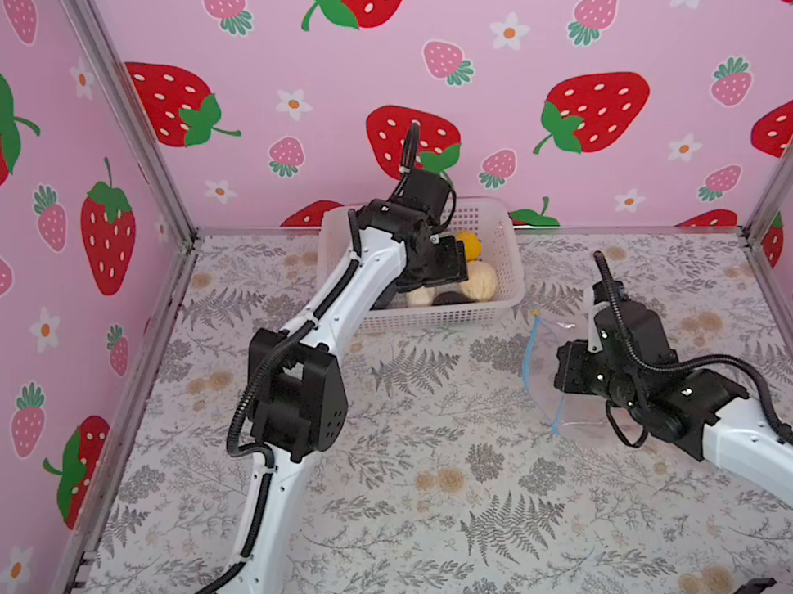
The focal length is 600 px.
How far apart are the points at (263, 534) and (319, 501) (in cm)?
25.6
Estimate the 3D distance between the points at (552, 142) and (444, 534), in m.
0.71
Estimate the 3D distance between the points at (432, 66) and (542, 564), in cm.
79.4
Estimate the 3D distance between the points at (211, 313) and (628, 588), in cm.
83.1
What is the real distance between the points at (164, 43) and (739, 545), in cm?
117.1
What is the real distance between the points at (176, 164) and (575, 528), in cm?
95.3
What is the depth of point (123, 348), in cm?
105.0
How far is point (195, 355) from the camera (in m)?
1.06
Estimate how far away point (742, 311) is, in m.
1.12
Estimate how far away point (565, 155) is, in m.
1.14
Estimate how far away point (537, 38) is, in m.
0.97
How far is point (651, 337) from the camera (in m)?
0.63
